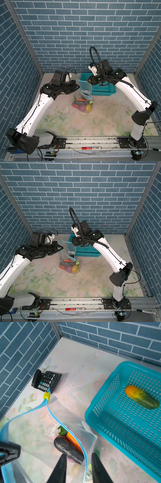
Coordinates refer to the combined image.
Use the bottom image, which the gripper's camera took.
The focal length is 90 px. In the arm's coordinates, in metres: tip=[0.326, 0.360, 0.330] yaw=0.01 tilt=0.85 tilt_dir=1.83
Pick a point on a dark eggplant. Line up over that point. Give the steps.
Dark eggplant: at (67, 450)
Going straight down, the gripper lands at: (96, 445)
Offset right in the picture ≈ -0.093 m
Offset up in the picture ≈ -0.011 m
Picture right, in the arm's axes = (cos(yaw), sin(yaw)) = (cos(0.01), sin(0.01)) = (1.000, 0.010)
Picture up, in the arm's axes = (-sin(yaw), cos(yaw)) = (-0.010, 1.000)
Move = offset right × picture right + offset up × picture up = -0.093 × (1.000, 0.010) + (-0.011) × (-0.010, 1.000) = (-0.093, -0.012) m
Target = tip + move = (0.326, 0.360) + (-0.093, -0.012) = (0.233, 0.348) m
Length of the move = √((-0.093)² + (-0.012)²) = 0.094 m
Lined up before moving (within 0.02 m)? 0.094 ≥ 0.02, so no
